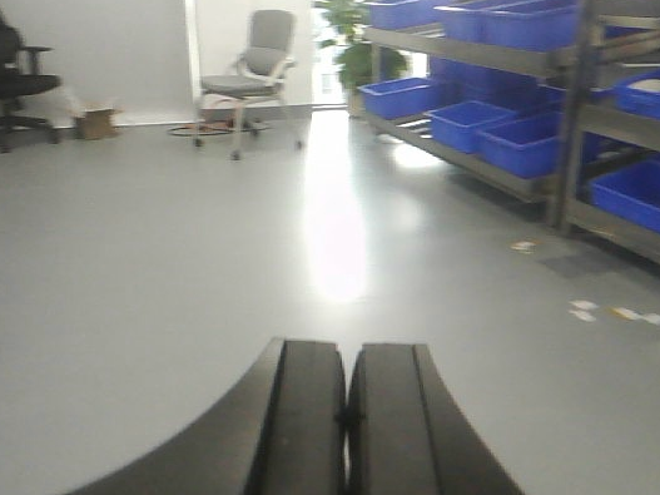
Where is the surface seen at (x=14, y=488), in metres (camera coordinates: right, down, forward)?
(-0.691, 0.527, 1.370)

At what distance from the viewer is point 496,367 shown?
1.715 meters

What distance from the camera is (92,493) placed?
71 mm

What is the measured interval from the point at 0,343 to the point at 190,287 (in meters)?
0.637

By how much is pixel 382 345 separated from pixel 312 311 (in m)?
2.019

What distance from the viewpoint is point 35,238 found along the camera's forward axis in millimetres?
2708

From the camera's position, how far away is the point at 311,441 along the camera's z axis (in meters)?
0.090

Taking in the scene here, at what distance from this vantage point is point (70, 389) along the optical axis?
170.5 cm

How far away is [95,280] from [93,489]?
242.1cm

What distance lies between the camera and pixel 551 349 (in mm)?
1783

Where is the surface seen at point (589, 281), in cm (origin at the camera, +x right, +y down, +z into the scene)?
(92.4, 12.0, 220.7)

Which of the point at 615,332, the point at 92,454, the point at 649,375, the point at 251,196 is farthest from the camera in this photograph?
the point at 251,196

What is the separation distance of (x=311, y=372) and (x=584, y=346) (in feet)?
6.091

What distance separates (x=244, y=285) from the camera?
2308 millimetres

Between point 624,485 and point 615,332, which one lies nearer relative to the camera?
point 624,485

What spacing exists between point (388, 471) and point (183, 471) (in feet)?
0.084

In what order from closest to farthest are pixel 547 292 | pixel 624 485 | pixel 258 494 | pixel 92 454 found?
pixel 258 494, pixel 624 485, pixel 92 454, pixel 547 292

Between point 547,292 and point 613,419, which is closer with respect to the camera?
point 613,419

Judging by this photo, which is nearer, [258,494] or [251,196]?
[258,494]

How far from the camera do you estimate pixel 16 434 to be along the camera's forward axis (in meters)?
1.537

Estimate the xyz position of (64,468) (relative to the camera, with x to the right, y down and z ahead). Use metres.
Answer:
(-0.605, 0.503, 1.426)

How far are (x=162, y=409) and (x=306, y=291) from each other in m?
0.761

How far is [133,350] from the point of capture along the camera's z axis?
189.5 cm
